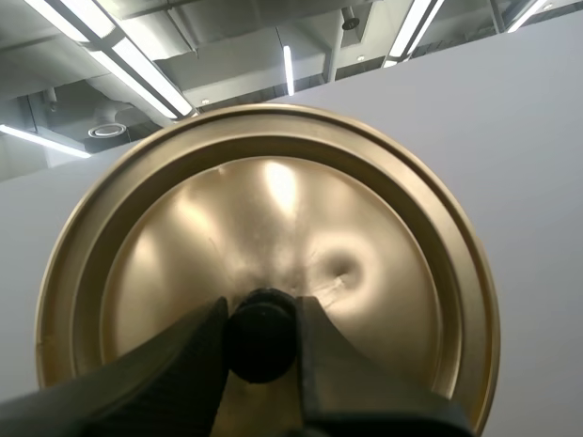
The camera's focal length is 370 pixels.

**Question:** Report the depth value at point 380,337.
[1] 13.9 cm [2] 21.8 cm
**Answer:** [1] 13.9 cm

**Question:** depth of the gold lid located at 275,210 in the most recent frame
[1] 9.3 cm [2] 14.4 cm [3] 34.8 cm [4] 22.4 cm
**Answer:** [2] 14.4 cm

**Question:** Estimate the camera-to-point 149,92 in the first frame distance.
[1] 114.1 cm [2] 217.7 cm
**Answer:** [2] 217.7 cm

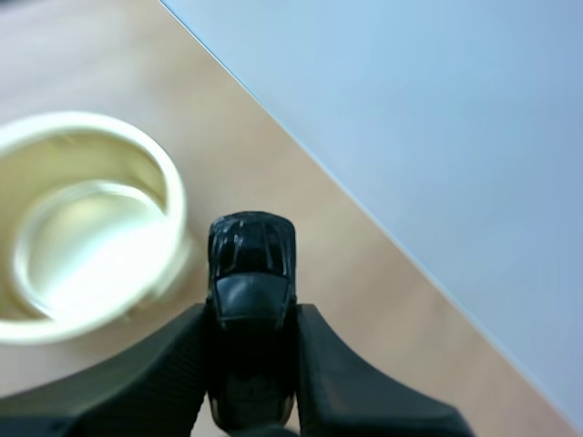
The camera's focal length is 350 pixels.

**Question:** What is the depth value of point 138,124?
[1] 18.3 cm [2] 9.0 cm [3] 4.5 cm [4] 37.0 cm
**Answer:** [4] 37.0 cm

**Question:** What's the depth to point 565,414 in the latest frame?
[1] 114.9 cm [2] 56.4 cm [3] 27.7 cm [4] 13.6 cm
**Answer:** [3] 27.7 cm

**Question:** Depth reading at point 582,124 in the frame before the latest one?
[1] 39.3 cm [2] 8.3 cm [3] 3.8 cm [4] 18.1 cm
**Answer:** [1] 39.3 cm

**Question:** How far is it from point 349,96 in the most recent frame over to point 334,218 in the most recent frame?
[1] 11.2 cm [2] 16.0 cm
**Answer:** [1] 11.2 cm

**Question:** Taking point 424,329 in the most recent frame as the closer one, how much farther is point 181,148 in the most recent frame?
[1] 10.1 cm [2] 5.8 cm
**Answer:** [2] 5.8 cm

